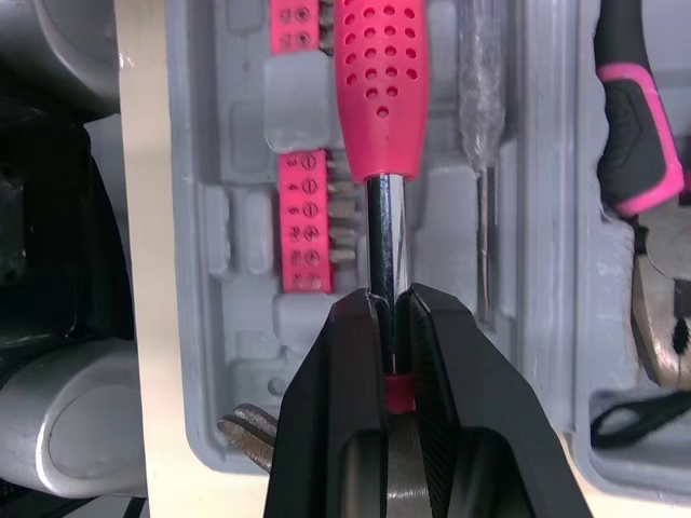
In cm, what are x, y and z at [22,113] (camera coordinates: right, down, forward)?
(-18.0, -8.1, 23.5)

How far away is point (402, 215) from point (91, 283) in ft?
0.828

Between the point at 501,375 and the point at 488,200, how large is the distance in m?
0.079

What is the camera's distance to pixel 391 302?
0.093 meters

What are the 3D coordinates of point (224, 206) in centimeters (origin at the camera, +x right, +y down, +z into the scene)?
(-4.2, -1.8, 14.5)

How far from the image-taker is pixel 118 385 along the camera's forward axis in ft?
0.862

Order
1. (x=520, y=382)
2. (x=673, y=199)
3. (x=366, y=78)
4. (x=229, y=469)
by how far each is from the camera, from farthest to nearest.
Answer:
(x=229, y=469) > (x=673, y=199) > (x=366, y=78) > (x=520, y=382)

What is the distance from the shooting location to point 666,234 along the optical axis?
0.414 ft

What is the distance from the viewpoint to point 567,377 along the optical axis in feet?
0.432

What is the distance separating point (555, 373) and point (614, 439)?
32mm

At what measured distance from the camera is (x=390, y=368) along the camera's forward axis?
9.2cm

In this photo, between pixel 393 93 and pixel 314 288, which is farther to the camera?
pixel 314 288

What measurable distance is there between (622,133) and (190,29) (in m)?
0.138

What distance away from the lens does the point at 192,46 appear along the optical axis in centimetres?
14.0

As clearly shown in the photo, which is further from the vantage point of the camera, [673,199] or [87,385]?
[87,385]

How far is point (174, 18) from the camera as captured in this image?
138 millimetres

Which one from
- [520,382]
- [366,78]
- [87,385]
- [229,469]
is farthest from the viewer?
[87,385]

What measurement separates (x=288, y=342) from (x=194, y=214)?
2.12 inches

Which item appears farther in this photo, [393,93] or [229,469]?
[229,469]

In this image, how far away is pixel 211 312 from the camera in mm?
148

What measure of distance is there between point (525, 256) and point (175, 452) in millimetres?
147

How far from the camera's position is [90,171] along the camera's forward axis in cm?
27.5

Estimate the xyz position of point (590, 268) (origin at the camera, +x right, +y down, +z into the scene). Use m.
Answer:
(0.074, 0.002, 0.129)
